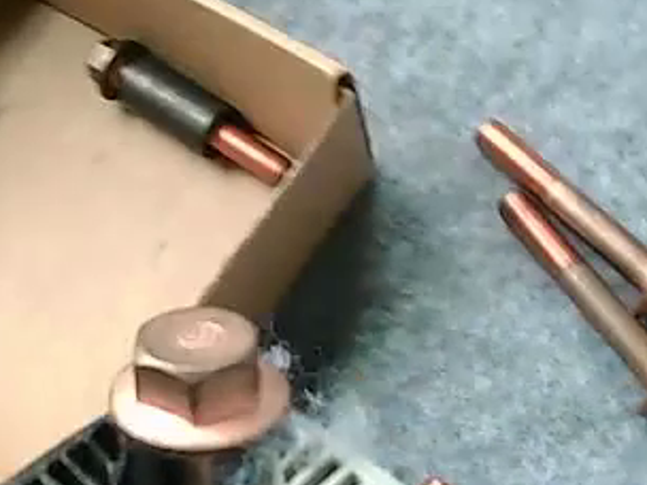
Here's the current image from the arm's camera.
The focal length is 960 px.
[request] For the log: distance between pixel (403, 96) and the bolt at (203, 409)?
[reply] 19.9 cm.
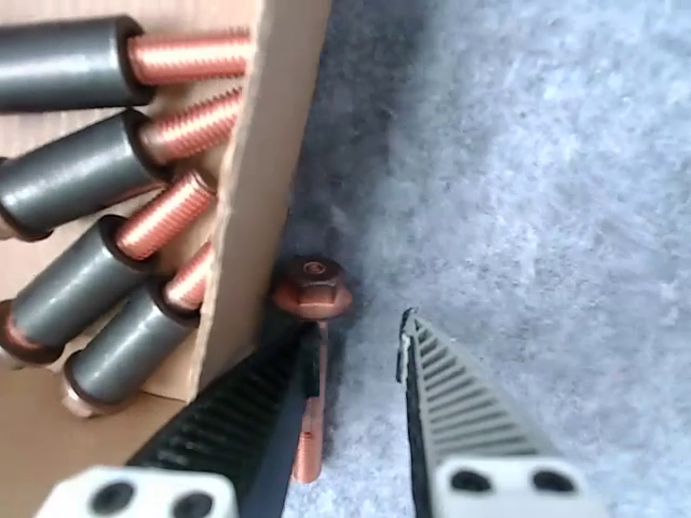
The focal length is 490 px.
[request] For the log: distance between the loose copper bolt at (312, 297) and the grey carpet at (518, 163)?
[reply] 6.0 cm.
